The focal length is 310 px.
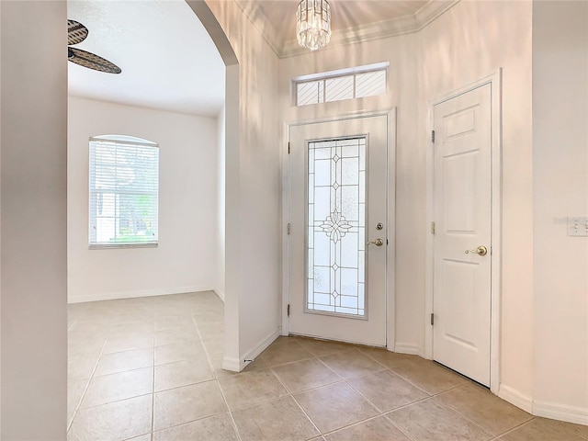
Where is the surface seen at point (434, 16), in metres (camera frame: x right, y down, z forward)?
(1.10, -1.61, 2.41)

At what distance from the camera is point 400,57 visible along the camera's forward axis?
2621 millimetres

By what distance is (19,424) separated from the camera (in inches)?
33.2

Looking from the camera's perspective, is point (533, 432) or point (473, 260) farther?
point (473, 260)

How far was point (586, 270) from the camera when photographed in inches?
68.7

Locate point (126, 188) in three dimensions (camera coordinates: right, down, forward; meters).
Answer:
(-2.47, -0.47, 4.52)

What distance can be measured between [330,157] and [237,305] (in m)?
1.53

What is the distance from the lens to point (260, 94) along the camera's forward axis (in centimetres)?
266

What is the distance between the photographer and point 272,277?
288cm

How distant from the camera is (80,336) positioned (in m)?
3.00

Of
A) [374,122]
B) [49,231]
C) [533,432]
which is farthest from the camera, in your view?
[374,122]

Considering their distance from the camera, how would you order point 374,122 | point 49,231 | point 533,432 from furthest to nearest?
point 374,122
point 533,432
point 49,231

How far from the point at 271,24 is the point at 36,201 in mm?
2476

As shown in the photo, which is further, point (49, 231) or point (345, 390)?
point (345, 390)

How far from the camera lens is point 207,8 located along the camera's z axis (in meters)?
1.94

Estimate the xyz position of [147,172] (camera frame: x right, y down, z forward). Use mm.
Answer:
(-2213, -728, 4637)

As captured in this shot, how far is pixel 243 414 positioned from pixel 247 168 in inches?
66.2

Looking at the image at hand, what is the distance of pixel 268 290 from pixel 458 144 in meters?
1.96

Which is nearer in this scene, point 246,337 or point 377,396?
point 377,396

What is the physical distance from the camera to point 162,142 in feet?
15.4

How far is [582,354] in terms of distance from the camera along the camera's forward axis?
1.75 m

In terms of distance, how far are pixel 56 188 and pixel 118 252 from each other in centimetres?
397

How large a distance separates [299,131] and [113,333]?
2725mm
